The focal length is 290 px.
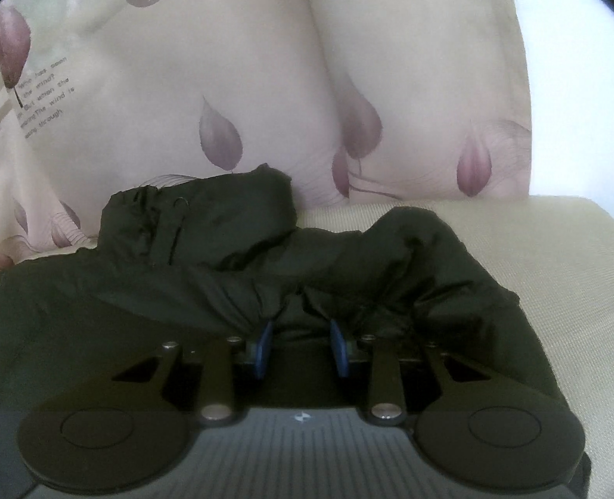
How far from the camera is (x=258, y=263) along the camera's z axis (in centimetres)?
21.8

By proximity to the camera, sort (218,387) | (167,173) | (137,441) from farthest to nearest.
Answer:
(167,173), (218,387), (137,441)

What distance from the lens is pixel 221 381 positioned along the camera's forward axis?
0.066 meters

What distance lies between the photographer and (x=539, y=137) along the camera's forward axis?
263 mm

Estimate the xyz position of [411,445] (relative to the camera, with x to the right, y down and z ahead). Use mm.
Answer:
(20, 37, 44)

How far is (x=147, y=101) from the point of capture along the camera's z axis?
28.3 cm

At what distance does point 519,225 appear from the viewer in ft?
0.838

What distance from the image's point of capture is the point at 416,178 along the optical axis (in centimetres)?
30.6

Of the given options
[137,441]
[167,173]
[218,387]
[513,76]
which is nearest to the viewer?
[137,441]

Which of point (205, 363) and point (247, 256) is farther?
point (247, 256)

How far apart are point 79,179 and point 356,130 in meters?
0.388

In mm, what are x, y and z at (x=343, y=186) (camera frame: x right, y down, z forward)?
(43, -74, 336)

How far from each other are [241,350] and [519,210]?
0.351m

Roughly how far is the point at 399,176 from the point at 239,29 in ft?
0.801

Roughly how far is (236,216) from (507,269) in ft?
0.778

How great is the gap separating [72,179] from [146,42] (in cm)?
22.7

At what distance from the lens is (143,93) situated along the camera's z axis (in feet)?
0.903

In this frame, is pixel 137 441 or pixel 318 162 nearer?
pixel 137 441

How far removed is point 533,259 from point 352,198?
213 mm

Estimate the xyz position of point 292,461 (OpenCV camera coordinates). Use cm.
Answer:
(-0.3, 3.8, 4.1)

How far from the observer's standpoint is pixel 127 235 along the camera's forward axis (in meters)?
0.258

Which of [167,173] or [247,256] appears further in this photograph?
[167,173]

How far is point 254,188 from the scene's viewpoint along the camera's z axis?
24.8 centimetres
